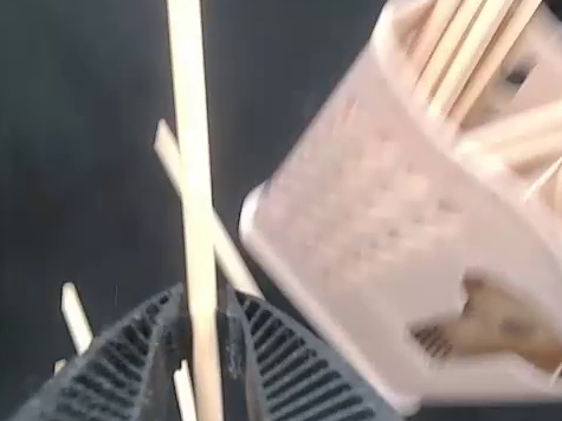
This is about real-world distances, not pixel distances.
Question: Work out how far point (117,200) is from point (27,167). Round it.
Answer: 5 cm

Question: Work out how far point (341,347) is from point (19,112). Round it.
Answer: 20 cm

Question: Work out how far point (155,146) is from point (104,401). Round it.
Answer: 21 cm

